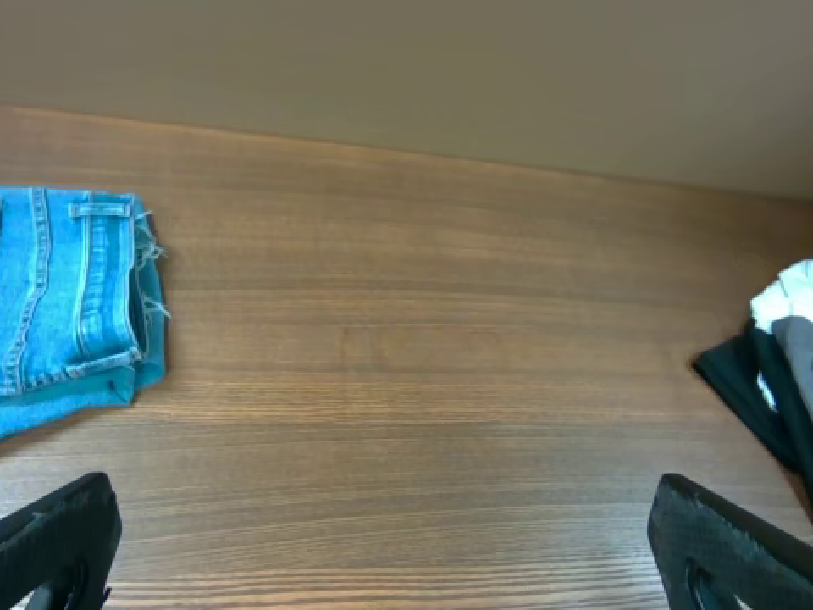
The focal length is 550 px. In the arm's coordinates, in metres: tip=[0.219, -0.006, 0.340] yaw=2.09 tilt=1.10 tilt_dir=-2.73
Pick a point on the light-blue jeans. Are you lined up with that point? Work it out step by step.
Light-blue jeans: at (5, 312)
Where the gripper would land if it went straight down: below the picture
Gap right in the picture ~ -0.234 m
Gap up in the picture ~ 0.210 m
Picture right, in the arm's axes = (cos(yaw), sin(yaw)) = (cos(2.09), sin(2.09)) = (-0.496, 0.868)
Picture up, in the arm's axes = (-sin(yaw), cos(yaw)) = (-0.868, -0.496)
Move = gap right * picture right + gap up * picture up = -0.234 * (-0.496, 0.868) + 0.210 * (-0.868, -0.496) = (-0.066, -0.307) m
New position = tip + move = (0.219, -0.006) + (-0.066, -0.307) = (0.153, -0.313) m
Distance to move = sqrt((-0.066)**2 + (-0.307)**2) = 0.314 m
Lined up (within 0.02 m)? 0.314 >= 0.02, so no
